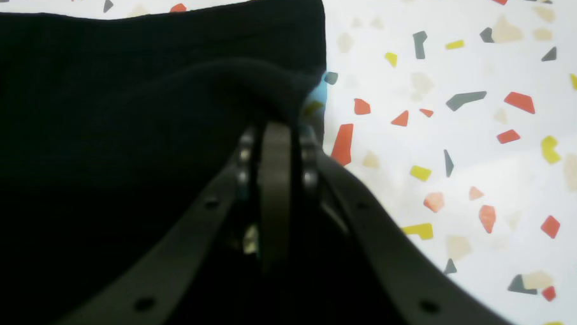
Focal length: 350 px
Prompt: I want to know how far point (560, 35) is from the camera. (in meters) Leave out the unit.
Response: 0.177

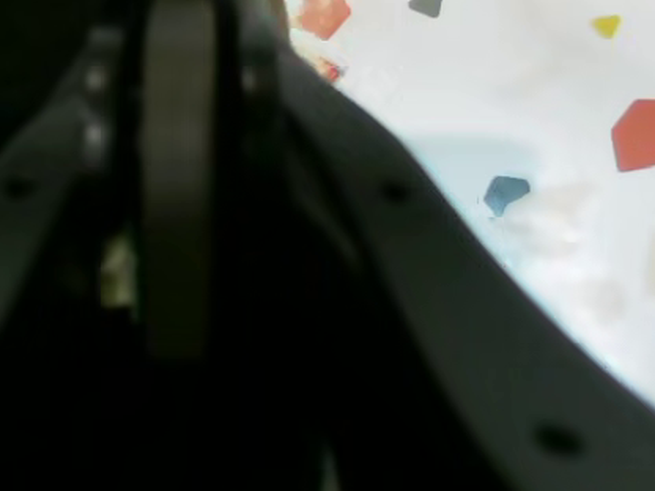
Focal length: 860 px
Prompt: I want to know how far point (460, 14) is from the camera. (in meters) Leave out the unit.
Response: 0.153

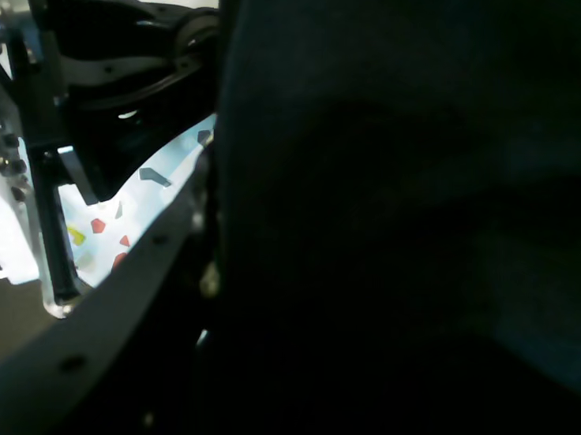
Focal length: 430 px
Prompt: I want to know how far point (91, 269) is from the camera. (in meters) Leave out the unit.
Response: 0.248

